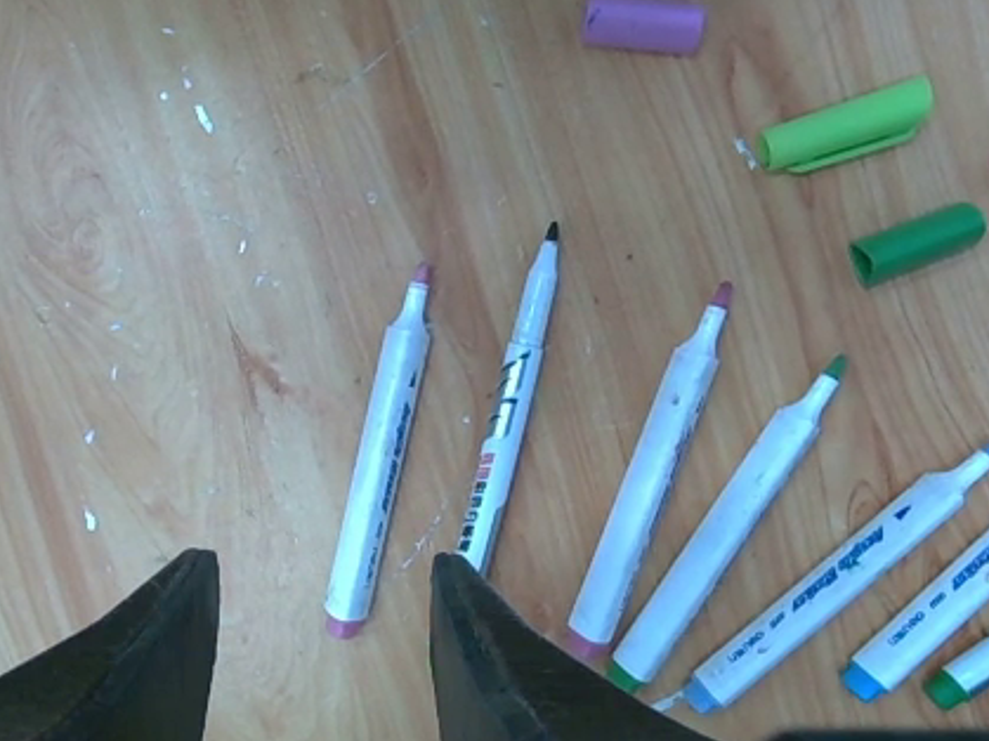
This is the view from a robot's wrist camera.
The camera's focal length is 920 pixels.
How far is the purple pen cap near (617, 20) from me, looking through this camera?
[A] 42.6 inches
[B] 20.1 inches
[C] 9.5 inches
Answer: C
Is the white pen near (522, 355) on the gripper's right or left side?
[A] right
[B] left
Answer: A
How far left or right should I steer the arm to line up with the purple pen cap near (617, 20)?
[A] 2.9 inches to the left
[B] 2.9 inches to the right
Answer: B
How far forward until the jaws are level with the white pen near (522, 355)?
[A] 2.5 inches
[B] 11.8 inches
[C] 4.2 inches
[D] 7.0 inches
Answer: C
